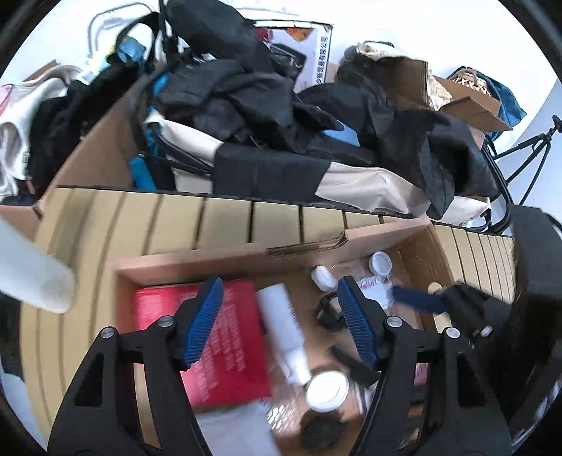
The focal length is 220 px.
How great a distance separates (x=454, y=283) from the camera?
0.168 m

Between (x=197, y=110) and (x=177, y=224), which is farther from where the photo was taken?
(x=197, y=110)

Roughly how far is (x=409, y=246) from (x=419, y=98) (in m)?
0.348

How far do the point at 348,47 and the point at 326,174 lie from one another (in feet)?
1.615

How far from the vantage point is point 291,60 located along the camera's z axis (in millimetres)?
453

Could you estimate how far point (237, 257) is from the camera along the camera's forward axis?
0.501 ft

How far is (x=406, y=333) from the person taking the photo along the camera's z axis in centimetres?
6.5

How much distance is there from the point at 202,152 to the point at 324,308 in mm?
268

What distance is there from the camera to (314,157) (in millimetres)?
285

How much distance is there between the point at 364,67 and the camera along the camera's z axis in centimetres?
42.4

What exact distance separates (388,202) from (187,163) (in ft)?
1.062

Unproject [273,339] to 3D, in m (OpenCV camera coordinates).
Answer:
(-0.004, 0.097, 0.164)

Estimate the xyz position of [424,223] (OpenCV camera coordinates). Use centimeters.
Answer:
(15.8, -0.1, 19.7)

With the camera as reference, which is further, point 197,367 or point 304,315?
point 304,315

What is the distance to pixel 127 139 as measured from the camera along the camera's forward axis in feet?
1.247

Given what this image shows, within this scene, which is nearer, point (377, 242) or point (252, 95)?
point (377, 242)

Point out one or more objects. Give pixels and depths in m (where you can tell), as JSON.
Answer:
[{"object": "slatted table", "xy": [211, 218], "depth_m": 0.236}, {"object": "open cardboard box", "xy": [218, 260], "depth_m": 0.149}, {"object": "white flask", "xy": [32, 274]}, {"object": "red box", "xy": [228, 344], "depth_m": 0.145}]

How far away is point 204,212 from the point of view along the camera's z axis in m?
0.238
